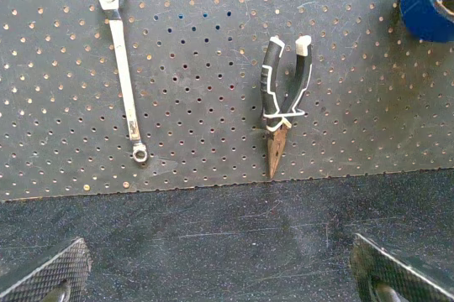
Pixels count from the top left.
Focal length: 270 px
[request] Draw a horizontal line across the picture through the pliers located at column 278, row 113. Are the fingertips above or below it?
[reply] below
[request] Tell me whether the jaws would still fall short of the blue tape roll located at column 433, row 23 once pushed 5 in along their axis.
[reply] yep
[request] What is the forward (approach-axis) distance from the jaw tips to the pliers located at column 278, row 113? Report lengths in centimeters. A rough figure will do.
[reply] 23 cm
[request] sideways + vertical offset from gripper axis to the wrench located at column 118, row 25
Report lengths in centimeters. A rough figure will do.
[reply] left: 11 cm, up: 7 cm
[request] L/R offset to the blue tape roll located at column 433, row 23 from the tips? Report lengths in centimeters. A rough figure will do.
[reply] right: 21 cm
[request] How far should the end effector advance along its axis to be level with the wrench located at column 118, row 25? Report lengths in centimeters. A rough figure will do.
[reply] 24 cm
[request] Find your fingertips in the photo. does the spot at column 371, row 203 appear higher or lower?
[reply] higher
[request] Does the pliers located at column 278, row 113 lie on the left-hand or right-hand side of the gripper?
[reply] right
